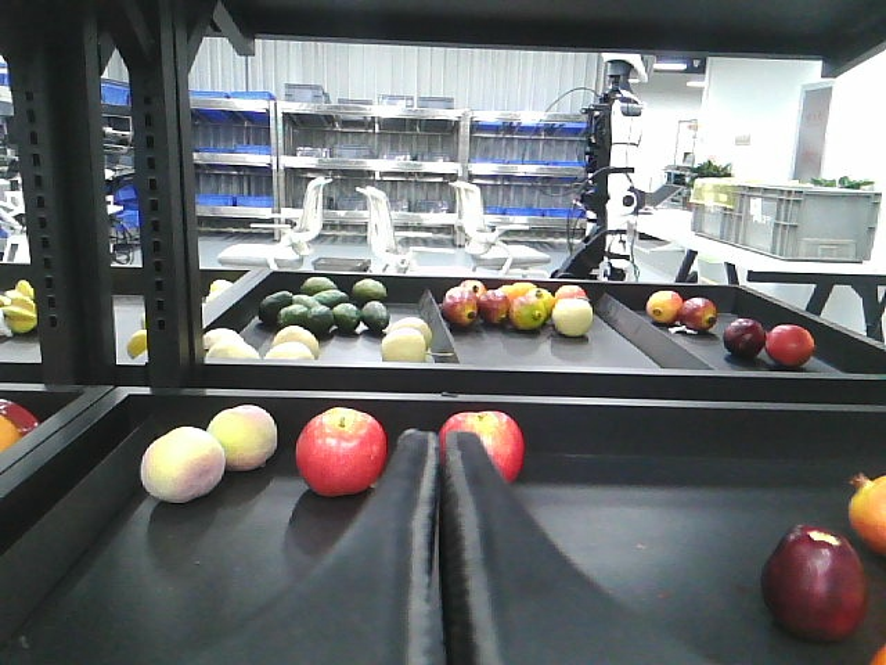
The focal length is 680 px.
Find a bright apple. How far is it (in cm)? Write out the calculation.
Pixel: (342, 442)
Edges: (296, 451), (386, 451)
Apparent span = 386 - 296 = 90 px
Physical span ≈ 9.5 cm
Distance from the camera = focal length * physical span / apparent span = 680 * 9.5 / 90 = 71.8 cm
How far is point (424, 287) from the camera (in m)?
1.624
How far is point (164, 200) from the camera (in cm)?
81.7
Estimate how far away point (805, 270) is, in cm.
200.3
